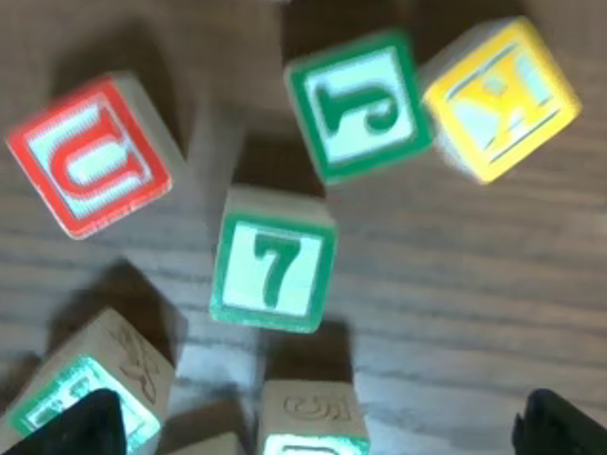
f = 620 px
**If the yellow-faced cube located at <503, 103> were knocked directly away from the pale numbered cube located at <362, 118>, would it slide toward the left or right edge of the picture? Answer in JSON.**
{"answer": "right"}

**In a horizontally flipped print of this photo, which half, right or left, should you tell a friend to check for the yellow-faced cube located at <503, 103>? Answer in JSON.**
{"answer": "left"}

**If you traced a finger across the picture starting from its right side, would it hit the red-lettered cube located at <96, 149> after the pale numbered cube located at <362, 118>? Answer in JSON.**
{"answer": "yes"}

